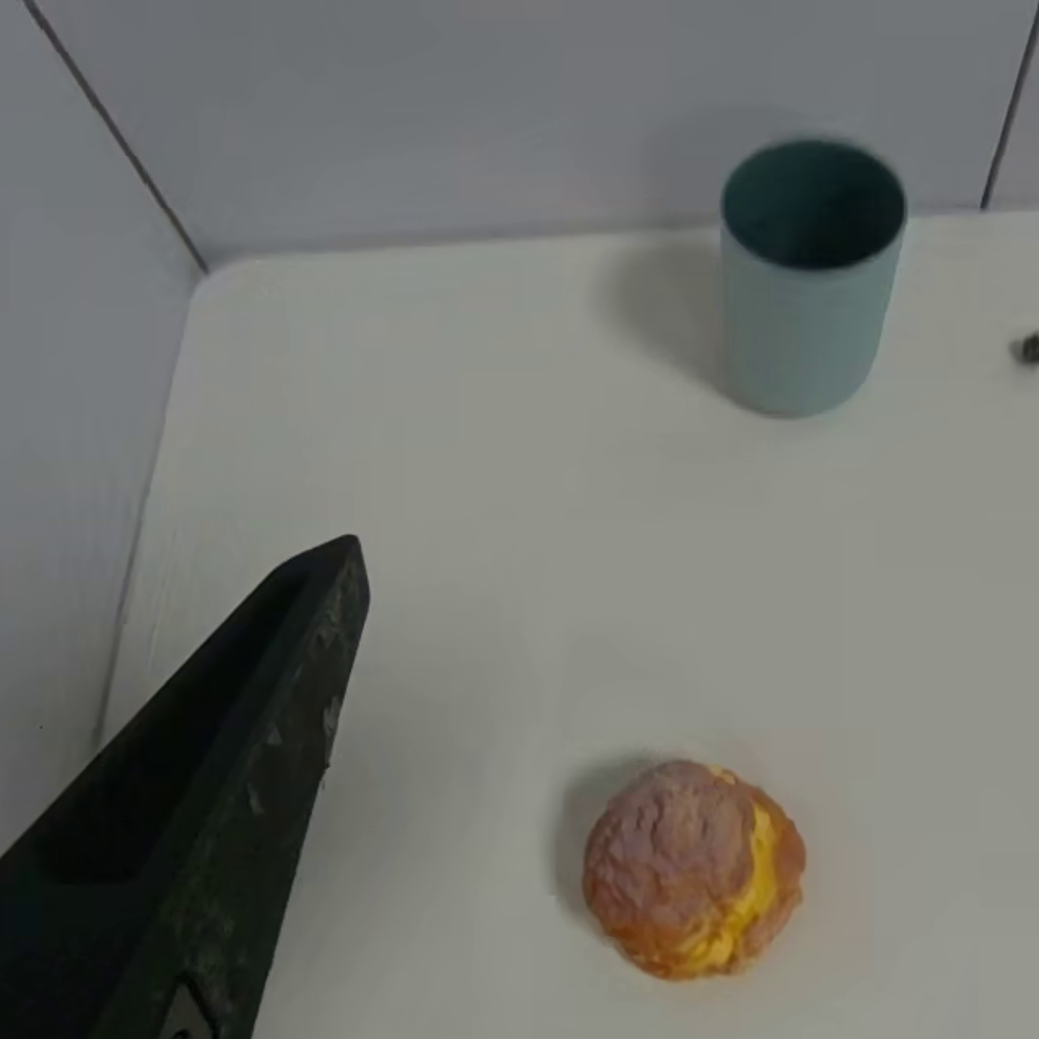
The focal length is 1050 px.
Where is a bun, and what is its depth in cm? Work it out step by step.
Position in the image: (691, 870)
Edges: (616, 795), (767, 946)
Size in the image = sqrt((767 - 616)^2 + (946 - 795)^2) = 214 px
Physical size ≈ 7.2 cm
Distance from the camera = focal length * physical size / size in the image = 1050 * 7.2 / 214 = 35.3 cm
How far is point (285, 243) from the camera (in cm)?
54.2
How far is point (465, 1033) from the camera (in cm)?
38.4
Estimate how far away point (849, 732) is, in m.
0.422
